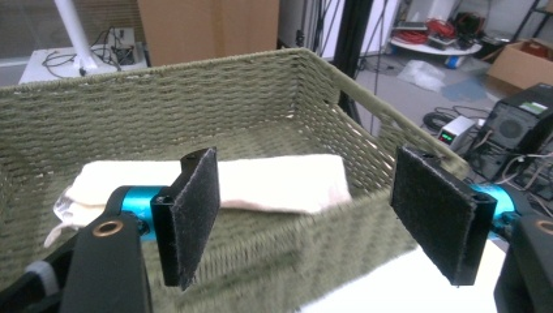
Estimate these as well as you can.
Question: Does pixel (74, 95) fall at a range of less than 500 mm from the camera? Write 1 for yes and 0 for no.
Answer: 1

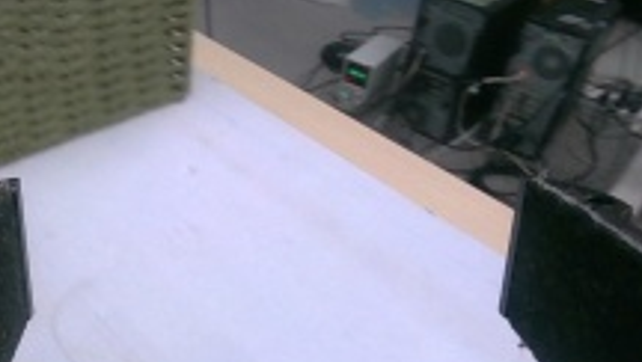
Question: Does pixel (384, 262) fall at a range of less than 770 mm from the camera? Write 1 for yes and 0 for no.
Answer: 1

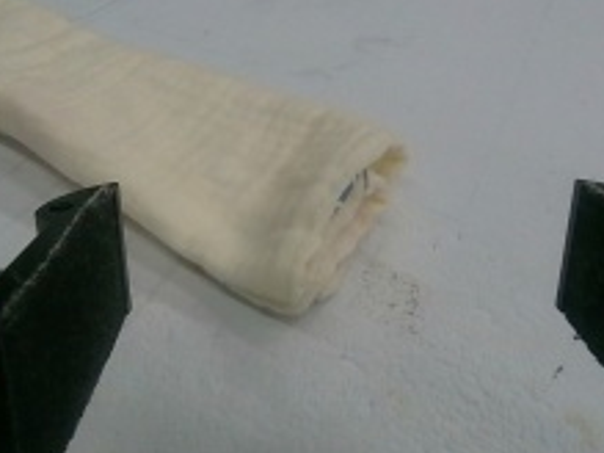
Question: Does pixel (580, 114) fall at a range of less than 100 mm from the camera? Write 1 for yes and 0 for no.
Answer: 0

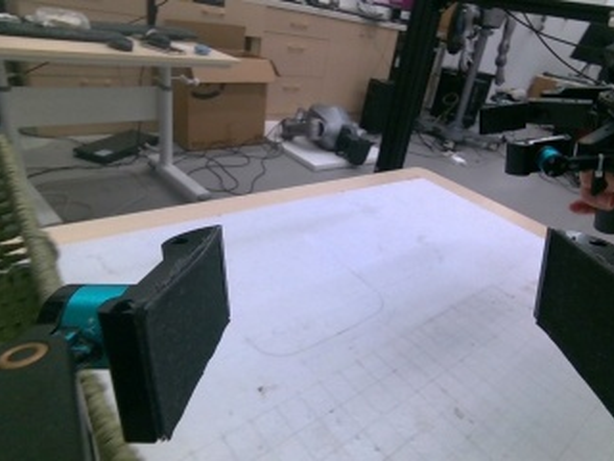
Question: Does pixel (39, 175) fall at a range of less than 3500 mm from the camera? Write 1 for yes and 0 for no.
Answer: 1

